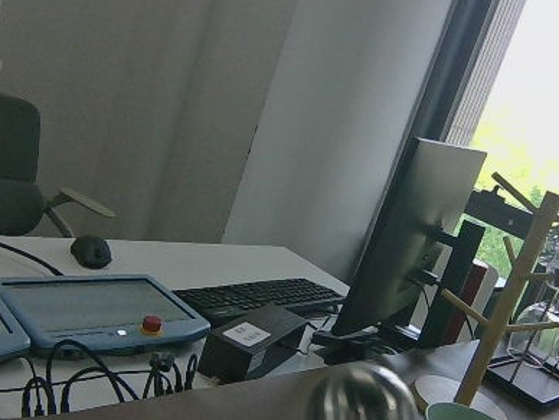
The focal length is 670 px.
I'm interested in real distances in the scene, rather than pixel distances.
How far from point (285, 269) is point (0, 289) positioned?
30.52 inches

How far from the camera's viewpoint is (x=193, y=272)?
145.1cm

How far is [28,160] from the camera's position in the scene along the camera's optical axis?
2.127 meters

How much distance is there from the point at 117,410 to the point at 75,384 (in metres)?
0.210

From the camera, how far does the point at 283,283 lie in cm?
150.1

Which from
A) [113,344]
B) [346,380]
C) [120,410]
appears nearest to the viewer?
[346,380]

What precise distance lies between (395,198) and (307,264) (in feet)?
2.832

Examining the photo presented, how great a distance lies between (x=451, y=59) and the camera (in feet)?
9.429

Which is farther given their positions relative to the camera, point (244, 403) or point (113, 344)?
point (113, 344)

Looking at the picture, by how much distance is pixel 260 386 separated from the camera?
835 millimetres

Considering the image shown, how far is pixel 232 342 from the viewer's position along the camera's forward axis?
101.8 cm

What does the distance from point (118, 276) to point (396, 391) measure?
3.722ft

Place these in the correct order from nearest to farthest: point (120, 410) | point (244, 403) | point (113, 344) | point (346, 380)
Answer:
point (346, 380) < point (120, 410) < point (244, 403) < point (113, 344)

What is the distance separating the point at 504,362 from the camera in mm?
1166

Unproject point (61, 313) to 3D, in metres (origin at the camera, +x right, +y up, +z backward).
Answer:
(-0.331, -0.158, -1.032)

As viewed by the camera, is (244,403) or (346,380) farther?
(244,403)

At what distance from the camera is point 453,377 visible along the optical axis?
1060 millimetres

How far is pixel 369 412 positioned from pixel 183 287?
1238 mm

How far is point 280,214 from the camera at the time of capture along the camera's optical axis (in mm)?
2604

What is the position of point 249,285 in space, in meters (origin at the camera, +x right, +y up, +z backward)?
(-0.063, -0.160, -1.431)

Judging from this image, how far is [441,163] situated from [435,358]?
33.3cm

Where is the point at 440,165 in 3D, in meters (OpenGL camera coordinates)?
(0.253, 0.070, -1.050)

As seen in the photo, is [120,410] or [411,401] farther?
[120,410]
